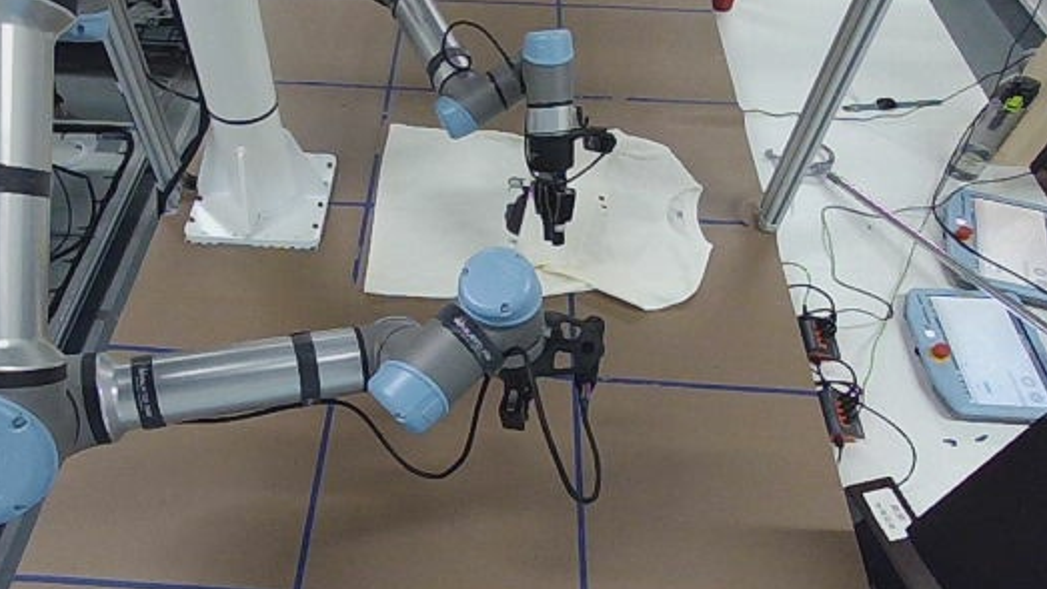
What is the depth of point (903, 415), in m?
1.321
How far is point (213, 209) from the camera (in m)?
1.453
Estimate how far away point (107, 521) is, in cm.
108.9
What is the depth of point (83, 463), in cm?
114.3
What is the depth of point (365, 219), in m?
1.457
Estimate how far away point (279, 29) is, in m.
1.858
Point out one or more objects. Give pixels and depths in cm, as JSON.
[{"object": "green strap wristwatch", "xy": [881, 103], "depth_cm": 187.0}]
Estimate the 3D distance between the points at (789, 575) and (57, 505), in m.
1.069
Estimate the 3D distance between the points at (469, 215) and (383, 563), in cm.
73.5
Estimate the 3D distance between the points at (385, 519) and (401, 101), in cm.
104.5
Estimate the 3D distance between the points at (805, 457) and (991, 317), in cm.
61.4
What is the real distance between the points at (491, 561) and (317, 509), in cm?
26.8
